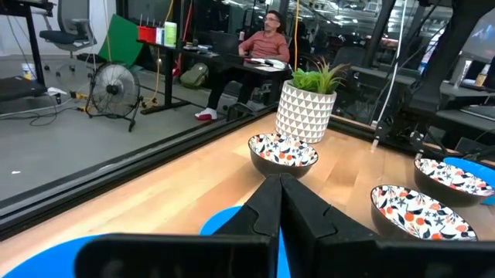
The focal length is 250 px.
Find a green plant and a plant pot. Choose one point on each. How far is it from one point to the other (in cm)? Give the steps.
Green plant: at (320, 82), depth ≈ 58.1 cm
Plant pot: at (305, 106), depth ≈ 58.0 cm
Difference in the image plane ≈ 6.8 cm
Depth difference = 58.1 - 58.0 = 0.1 cm
Straight-line distance = √(difference in the image plane² + depth difference²) = √(6.8² + 0.1²) = 6.8 cm
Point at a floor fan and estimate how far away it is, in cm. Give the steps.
Position in the image: (116, 97)
Edge pixels: (108, 117), (124, 65)
Apparent size = √((124 - 108)² + (117 - 65)²) = 54 px
True size ≈ 51.5 cm
Depth = focal length × true size / apparent size = 250 × 51.5 / 54 = 238.4 cm
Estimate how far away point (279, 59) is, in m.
2.47
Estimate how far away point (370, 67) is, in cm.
121.0
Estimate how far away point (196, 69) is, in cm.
348.1
